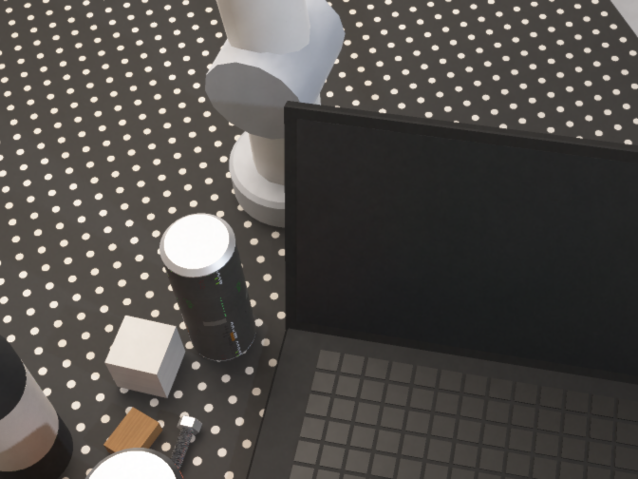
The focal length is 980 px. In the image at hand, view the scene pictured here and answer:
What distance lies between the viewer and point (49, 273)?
0.837 m

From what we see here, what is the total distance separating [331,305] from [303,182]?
11.2 cm

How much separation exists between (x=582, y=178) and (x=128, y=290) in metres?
0.387

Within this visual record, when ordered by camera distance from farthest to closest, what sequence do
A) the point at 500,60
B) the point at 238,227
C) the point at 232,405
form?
the point at 500,60 > the point at 238,227 > the point at 232,405

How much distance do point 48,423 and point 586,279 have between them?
15.38 inches

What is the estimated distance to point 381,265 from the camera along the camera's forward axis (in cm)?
72.2

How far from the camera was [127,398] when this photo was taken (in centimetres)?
76.8

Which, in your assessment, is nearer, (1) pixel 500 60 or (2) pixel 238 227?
(2) pixel 238 227

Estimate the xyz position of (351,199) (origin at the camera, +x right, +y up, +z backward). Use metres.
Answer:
(0.023, 0.028, -0.693)

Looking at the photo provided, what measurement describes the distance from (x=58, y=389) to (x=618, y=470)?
428mm

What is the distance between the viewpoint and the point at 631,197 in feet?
2.105

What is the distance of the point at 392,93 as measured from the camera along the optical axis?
3.042 feet

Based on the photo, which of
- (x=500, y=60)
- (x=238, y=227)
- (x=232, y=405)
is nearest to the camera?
(x=232, y=405)

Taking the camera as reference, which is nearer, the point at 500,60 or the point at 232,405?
the point at 232,405

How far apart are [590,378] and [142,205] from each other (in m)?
0.407

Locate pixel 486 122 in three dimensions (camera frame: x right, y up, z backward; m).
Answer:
(0.154, 0.108, -0.901)

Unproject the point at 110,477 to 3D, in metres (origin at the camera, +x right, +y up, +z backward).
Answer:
(-0.127, -0.145, -0.604)

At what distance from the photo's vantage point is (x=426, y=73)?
93.9 cm

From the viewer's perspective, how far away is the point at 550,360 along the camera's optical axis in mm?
739

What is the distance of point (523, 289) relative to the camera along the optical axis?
70.5 centimetres

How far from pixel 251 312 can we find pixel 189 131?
230 mm

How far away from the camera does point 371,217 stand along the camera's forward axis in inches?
27.48
